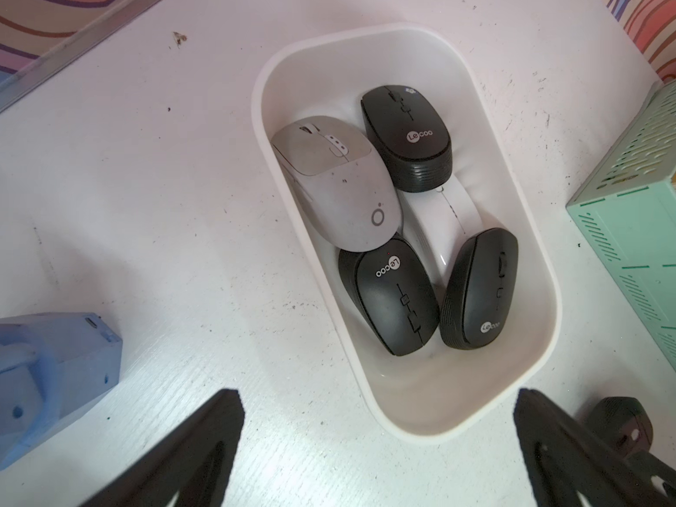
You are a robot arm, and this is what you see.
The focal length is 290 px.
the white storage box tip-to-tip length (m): 0.25
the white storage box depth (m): 0.22
